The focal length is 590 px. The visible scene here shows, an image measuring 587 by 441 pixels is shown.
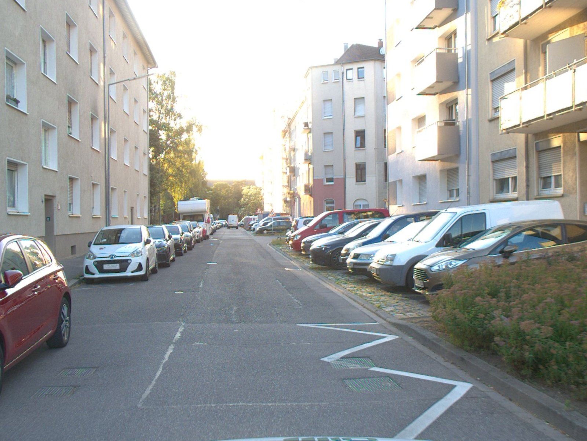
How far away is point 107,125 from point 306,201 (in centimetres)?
4469

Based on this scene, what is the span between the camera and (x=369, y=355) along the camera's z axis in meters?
7.24

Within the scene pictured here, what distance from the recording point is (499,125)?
20.9 meters

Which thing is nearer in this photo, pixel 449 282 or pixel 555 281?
pixel 555 281

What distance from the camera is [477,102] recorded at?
891 inches

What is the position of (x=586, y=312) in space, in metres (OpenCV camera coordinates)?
(2.75, 0.82, 5.53)

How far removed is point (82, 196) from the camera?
2568cm

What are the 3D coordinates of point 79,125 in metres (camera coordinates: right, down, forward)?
(-9.21, -3.86, 25.52)

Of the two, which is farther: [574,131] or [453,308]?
[574,131]

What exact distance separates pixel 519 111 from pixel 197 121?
50485 millimetres

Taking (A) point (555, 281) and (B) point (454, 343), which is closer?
(A) point (555, 281)

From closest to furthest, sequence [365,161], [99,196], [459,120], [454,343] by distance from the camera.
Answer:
[454,343] → [459,120] → [99,196] → [365,161]

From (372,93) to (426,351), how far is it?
58.3 meters

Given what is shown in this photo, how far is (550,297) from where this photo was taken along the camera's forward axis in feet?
22.5

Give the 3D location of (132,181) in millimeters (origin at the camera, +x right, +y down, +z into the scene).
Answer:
(-10393, -2401, 38290)

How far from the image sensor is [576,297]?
5775mm

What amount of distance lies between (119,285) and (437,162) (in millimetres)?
16206

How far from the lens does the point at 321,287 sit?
1479 cm

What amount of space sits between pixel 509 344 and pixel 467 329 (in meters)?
1.07

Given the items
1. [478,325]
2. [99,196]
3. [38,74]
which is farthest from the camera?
[99,196]

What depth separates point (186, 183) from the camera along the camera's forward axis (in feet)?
199

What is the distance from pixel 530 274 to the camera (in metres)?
7.44

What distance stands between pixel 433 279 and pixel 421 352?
360 cm
